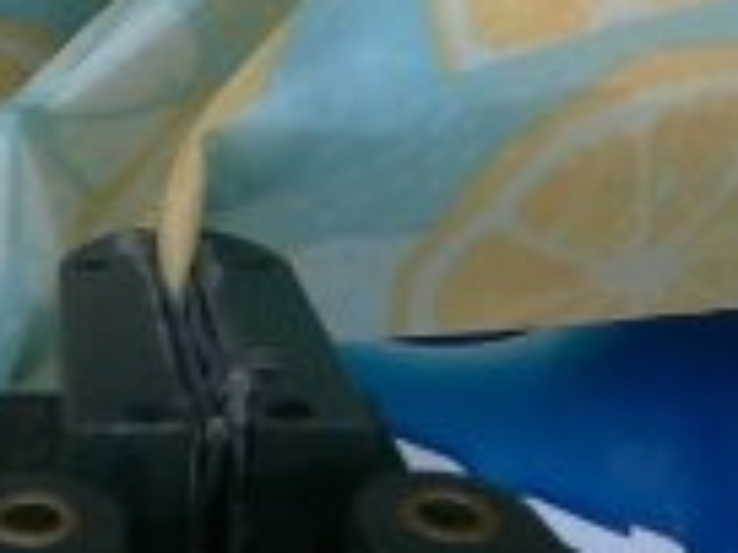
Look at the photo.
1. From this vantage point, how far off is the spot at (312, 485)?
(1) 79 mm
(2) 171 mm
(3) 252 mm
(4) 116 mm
(1) 79 mm
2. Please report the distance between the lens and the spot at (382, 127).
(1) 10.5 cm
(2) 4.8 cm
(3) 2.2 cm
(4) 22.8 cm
(1) 10.5 cm
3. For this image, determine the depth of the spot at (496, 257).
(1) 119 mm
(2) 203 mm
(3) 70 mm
(1) 119 mm
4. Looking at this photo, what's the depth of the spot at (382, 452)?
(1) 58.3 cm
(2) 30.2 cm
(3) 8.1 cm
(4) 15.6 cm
(3) 8.1 cm
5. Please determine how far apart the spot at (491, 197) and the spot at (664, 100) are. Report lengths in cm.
1.6 cm.
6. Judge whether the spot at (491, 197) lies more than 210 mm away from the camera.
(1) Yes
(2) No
(2) No
